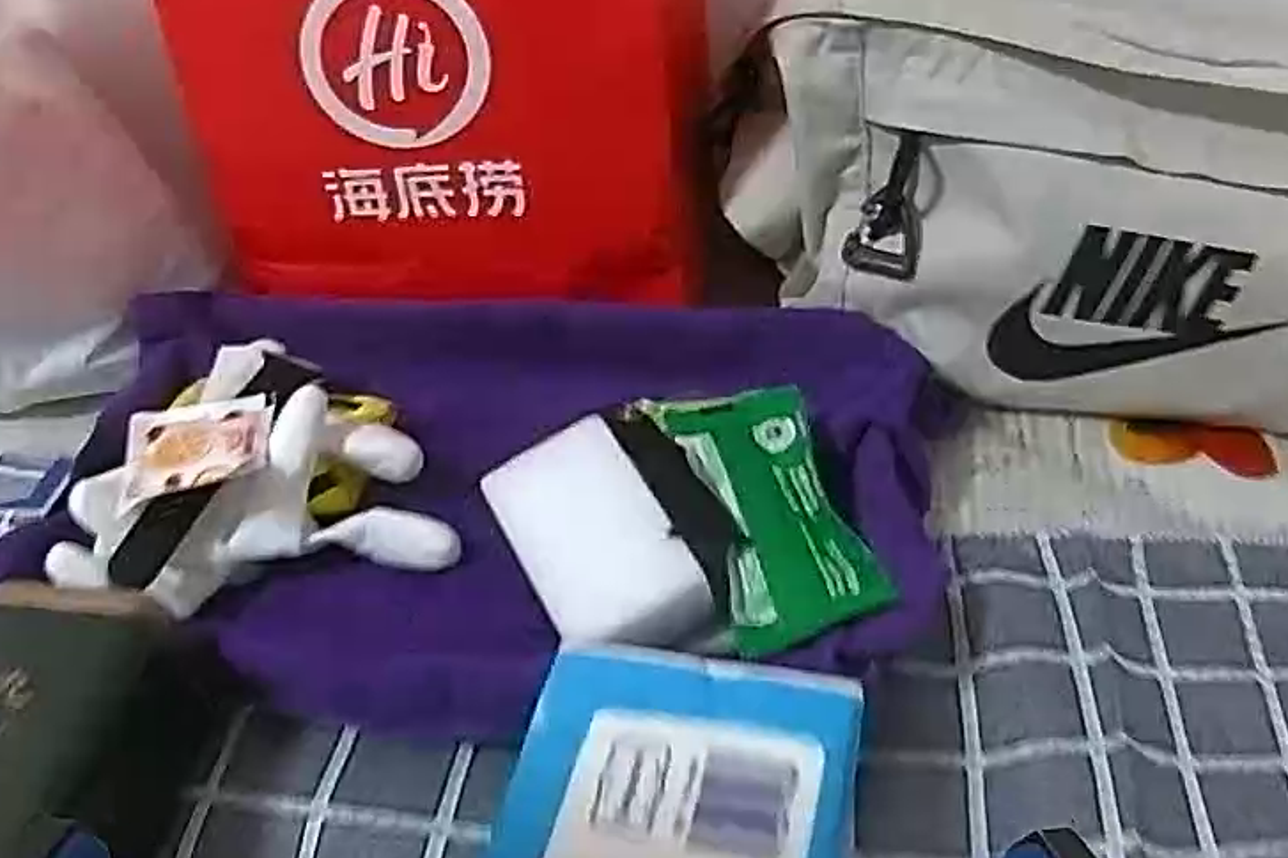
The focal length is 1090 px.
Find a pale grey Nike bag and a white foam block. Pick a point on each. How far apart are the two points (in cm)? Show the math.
Pale grey Nike bag: at (1109, 211), depth ≈ 38.3 cm
White foam block: at (597, 546), depth ≈ 35.6 cm
Gap in the image plane ≈ 24.5 cm
Depth gap = 38.3 − 35.6 = 2.7 cm
Straight-line distance = √(gap in the image plane² + depth gap²) = √(24.5² + 2.7²) = 24.6 cm
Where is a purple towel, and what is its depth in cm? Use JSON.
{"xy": [332, 635], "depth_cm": 37.7}
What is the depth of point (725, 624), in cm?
34.9
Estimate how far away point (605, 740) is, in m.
0.285
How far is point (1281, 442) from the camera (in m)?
0.424
